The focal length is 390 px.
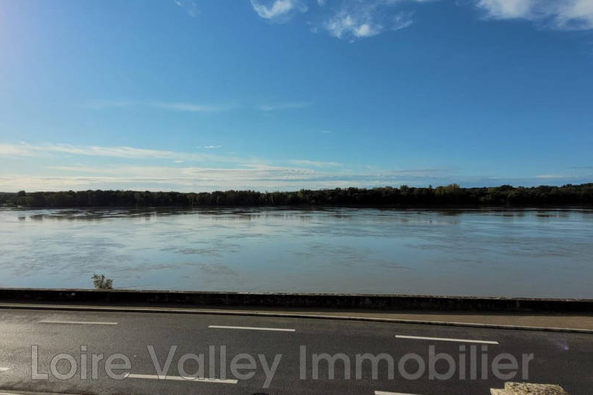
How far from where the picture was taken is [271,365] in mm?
8057

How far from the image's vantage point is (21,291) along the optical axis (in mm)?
12907

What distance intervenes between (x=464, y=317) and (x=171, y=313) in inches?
330

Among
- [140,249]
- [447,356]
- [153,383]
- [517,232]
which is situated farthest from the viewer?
[517,232]

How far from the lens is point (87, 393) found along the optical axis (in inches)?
269

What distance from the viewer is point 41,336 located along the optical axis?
31.5 feet

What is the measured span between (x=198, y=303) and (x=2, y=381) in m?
5.72

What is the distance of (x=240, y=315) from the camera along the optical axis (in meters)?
11.4

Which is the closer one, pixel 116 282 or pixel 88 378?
pixel 88 378

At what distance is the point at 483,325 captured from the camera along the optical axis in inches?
412

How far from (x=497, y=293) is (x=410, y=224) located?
4624cm

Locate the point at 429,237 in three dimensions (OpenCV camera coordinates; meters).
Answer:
(16.25, 4.96, 49.39)

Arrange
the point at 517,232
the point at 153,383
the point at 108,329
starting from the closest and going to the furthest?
1. the point at 153,383
2. the point at 108,329
3. the point at 517,232

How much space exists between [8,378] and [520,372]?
32.5ft

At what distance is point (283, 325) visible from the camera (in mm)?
10488

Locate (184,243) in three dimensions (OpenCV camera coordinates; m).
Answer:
(-12.63, 5.26, 43.81)

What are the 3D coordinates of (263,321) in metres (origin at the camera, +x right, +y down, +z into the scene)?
(-0.93, 3.42, 10.81)

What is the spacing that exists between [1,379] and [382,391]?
23.3 ft

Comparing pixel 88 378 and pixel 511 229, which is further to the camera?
pixel 511 229

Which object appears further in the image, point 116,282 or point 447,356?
point 116,282

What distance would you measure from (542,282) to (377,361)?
70.4 feet

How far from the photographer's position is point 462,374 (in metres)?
7.77

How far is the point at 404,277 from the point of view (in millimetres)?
25833
